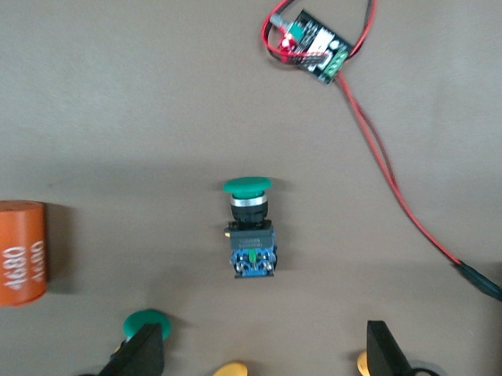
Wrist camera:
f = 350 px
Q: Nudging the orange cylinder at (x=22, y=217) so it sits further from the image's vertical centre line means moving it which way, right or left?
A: Left
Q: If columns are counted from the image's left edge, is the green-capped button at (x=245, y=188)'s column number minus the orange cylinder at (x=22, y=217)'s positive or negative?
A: Positive
